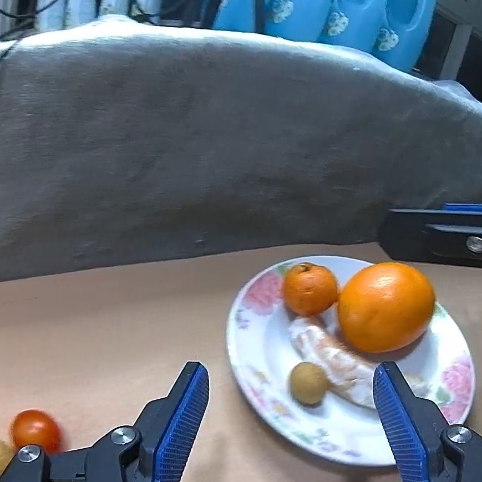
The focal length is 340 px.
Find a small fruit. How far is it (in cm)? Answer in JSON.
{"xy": [308, 285], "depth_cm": 23.4}
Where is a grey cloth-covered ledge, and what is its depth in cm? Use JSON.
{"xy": [117, 140], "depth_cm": 19.7}
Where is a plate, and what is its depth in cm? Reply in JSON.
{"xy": [339, 430], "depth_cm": 18.9}
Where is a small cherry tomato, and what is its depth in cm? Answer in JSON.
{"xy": [31, 428], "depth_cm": 12.9}
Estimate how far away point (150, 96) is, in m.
0.186
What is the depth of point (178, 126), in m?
0.211
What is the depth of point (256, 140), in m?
0.244
